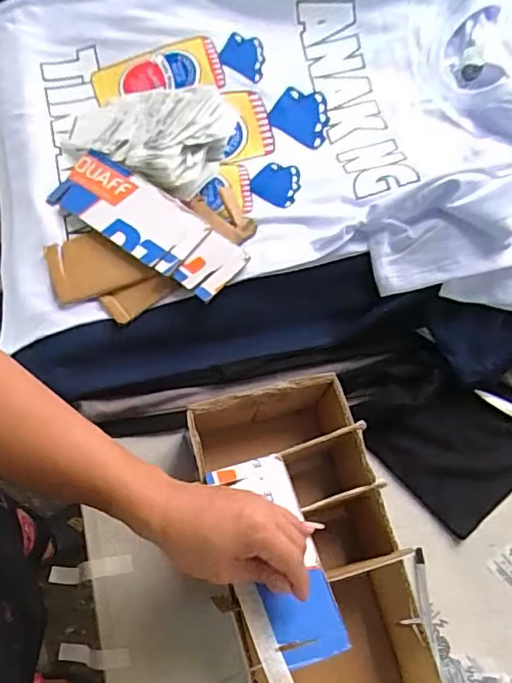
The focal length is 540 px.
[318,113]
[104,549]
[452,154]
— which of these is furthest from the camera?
[318,113]

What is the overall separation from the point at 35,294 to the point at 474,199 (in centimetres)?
45.1

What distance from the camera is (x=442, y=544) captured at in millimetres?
559

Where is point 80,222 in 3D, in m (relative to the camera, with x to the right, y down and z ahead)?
(-0.202, -0.119, 0.614)

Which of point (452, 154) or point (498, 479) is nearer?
point (498, 479)

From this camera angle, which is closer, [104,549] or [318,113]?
[104,549]

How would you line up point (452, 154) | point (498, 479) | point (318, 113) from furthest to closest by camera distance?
point (318, 113)
point (452, 154)
point (498, 479)

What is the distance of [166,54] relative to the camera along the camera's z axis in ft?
2.422

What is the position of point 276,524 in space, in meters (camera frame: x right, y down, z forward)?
(0.012, 0.141, 0.386)

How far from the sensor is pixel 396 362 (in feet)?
2.030

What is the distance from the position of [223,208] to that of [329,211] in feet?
0.378

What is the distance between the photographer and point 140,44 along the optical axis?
0.746 meters

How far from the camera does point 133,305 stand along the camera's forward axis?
572 mm

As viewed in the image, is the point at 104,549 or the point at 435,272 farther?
the point at 435,272

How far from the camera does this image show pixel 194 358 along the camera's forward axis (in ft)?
1.915

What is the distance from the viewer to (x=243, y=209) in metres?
0.653

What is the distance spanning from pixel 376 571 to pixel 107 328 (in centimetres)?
36.0

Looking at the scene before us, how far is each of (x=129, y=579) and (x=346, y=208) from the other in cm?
45.0

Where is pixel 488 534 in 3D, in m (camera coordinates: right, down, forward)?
(0.237, 0.212, 0.570)

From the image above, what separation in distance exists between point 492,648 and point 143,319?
0.489m

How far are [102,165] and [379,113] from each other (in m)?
0.327

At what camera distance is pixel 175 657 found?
1.486 ft

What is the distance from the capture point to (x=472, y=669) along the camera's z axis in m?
0.502
